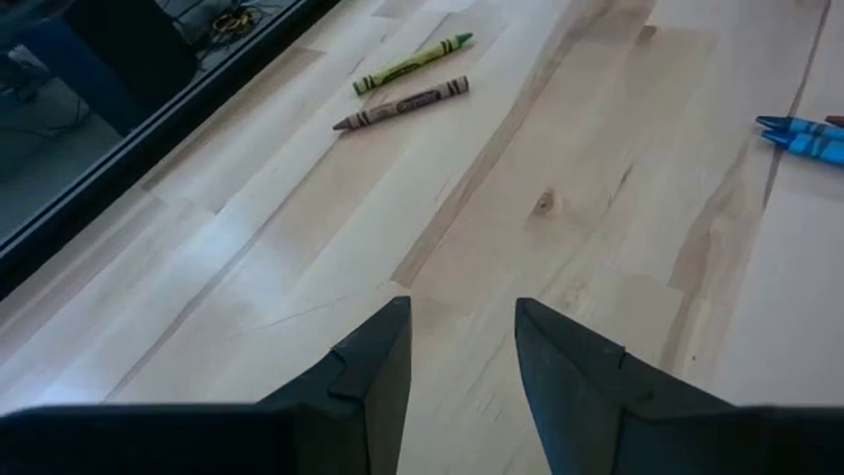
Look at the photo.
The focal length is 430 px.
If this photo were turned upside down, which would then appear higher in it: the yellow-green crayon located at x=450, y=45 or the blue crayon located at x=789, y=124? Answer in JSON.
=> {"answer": "the blue crayon"}
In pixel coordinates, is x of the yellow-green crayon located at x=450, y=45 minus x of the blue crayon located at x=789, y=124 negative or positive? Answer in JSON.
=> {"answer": "negative"}
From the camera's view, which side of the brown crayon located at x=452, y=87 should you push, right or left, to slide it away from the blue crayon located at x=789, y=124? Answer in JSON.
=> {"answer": "right"}
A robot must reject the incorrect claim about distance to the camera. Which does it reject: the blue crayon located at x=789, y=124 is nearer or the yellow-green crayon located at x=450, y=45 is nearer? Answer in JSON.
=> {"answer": "the yellow-green crayon is nearer"}
